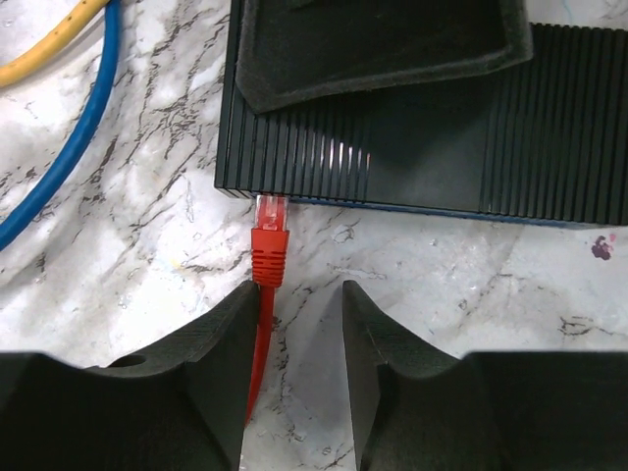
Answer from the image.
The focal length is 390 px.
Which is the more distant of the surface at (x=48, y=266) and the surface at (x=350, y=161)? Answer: the surface at (x=48, y=266)
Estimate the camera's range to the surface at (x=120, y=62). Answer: 0.153 meters
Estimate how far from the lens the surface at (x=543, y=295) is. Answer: 0.155 meters
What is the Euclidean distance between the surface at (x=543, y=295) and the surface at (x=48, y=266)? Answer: 0.201 meters
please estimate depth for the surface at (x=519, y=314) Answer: 0.155 meters
